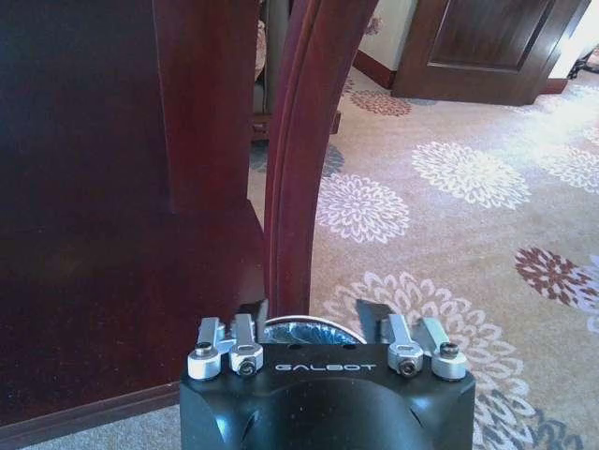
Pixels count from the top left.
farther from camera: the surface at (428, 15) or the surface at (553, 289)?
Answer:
the surface at (428, 15)
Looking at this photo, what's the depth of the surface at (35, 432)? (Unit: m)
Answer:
0.52 m
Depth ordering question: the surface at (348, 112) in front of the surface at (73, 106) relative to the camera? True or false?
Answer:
false
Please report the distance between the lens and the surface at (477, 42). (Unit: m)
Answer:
1.72 m
